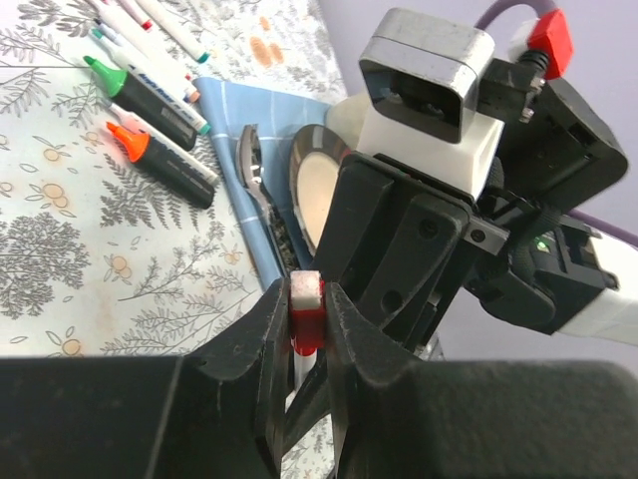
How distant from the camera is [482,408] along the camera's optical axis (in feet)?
0.102

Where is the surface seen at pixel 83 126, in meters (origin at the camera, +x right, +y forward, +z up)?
(-0.156, 0.264, 0.080)

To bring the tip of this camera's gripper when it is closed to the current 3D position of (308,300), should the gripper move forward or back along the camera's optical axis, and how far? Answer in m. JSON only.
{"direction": "back", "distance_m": 0.025}

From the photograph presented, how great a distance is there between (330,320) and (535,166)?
0.510 ft

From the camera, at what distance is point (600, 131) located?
0.609 ft

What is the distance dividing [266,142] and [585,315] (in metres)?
0.336

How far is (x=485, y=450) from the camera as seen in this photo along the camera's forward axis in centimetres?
2.9

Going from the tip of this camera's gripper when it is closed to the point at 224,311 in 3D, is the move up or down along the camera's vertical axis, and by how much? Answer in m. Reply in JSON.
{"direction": "down", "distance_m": 0.040}

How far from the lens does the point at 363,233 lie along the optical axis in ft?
0.540

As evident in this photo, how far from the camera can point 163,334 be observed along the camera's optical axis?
10.99 inches

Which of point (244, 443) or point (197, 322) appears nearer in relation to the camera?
point (244, 443)

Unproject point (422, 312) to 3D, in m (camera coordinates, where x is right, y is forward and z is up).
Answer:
(0.052, 0.184, -0.033)

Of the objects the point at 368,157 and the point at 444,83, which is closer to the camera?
the point at 444,83

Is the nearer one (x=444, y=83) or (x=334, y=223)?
(x=444, y=83)

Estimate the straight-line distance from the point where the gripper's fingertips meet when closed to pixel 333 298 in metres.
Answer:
0.029

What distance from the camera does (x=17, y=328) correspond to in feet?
0.679

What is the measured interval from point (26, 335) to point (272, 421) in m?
0.197

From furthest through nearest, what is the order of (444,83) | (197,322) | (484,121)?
(197,322)
(484,121)
(444,83)

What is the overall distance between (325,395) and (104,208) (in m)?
0.198

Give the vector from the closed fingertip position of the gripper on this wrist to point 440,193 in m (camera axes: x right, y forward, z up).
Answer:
(0.053, 0.007, 0.038)

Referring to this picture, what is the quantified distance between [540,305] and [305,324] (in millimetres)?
179

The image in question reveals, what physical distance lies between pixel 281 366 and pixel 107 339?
0.196 m

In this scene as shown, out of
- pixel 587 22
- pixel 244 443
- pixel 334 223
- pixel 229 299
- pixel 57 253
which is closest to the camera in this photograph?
pixel 244 443

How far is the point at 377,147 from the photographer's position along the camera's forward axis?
177 millimetres

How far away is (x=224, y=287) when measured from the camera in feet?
1.113

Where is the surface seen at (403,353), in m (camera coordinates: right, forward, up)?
(0.019, 0.080, -0.023)

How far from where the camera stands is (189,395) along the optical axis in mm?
37
